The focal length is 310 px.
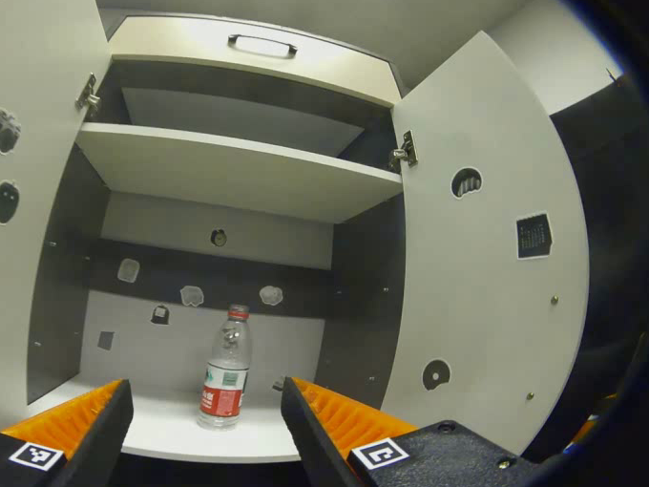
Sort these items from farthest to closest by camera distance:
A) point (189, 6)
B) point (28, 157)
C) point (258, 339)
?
1. point (189, 6)
2. point (258, 339)
3. point (28, 157)

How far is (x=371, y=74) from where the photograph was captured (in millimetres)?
483

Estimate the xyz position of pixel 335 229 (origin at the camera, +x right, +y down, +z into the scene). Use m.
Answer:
(0.024, -0.033, 0.658)

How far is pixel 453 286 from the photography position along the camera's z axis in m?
0.34

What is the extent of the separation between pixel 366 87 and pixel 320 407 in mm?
519

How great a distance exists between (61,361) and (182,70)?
596mm

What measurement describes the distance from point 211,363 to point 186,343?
0.17 metres

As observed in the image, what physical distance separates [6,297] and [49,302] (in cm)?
12.6

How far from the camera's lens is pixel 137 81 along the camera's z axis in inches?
14.33

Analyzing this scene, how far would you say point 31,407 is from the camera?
8.12 inches

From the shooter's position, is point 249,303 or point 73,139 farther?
point 249,303

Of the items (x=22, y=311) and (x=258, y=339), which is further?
(x=258, y=339)

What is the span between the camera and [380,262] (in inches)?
19.51

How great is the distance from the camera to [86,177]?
1.152ft

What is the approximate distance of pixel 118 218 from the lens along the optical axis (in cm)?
50.1

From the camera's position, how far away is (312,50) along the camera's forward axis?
0.45m

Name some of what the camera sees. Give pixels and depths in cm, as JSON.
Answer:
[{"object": "bottle", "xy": [227, 368], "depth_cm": 40.3}, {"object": "cabinet", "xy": [260, 60], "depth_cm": 39.6}]

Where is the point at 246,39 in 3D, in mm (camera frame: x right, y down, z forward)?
(-92, -390, 400)
